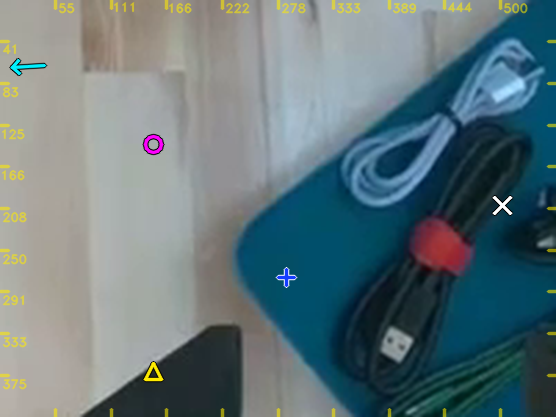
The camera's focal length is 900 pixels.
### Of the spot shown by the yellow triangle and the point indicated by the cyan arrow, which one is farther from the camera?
point indicated by the cyan arrow

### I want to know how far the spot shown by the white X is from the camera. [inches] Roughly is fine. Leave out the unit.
17

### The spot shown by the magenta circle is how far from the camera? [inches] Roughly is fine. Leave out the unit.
15

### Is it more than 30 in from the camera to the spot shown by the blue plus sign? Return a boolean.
False

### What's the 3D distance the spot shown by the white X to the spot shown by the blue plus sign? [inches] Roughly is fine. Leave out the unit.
4

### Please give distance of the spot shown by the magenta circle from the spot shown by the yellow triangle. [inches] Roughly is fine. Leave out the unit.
12

